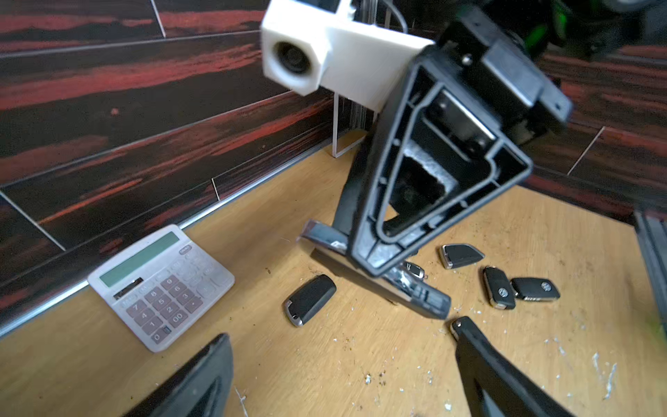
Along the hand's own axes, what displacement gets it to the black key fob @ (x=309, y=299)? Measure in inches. Left 1.8 in, down 6.3 in, forward 6.9 in
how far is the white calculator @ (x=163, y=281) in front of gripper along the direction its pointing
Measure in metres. 0.189 m
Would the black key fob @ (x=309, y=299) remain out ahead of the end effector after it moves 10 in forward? No
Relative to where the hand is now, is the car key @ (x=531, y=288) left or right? Right
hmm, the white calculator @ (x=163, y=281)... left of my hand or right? Left
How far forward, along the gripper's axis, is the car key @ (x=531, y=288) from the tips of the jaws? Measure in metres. 0.206 m
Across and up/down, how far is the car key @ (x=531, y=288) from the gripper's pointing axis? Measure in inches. Right 11.4 in, down 6.8 in
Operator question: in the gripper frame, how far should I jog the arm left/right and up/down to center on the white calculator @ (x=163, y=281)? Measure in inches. Left 9.9 in, down 5.6 in
